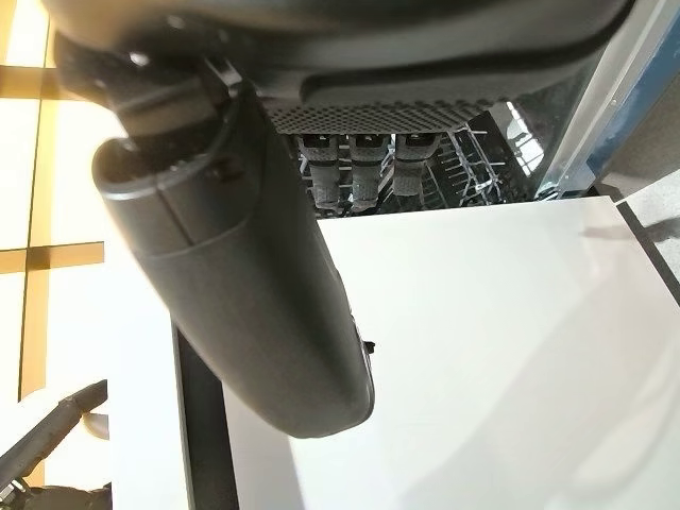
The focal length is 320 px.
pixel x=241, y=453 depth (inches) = 9
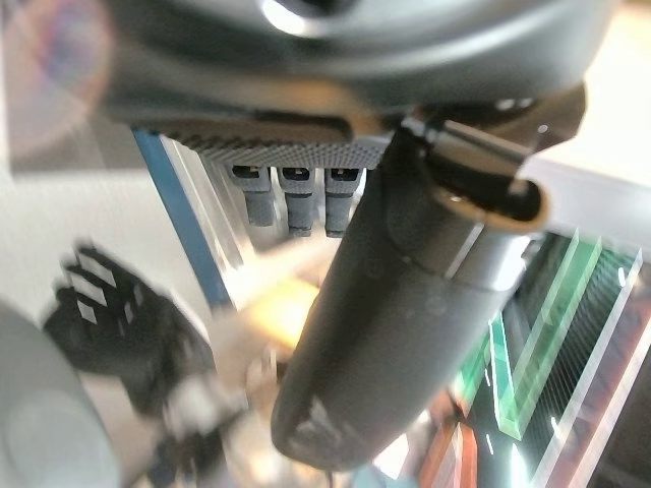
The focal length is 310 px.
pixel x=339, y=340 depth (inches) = 3
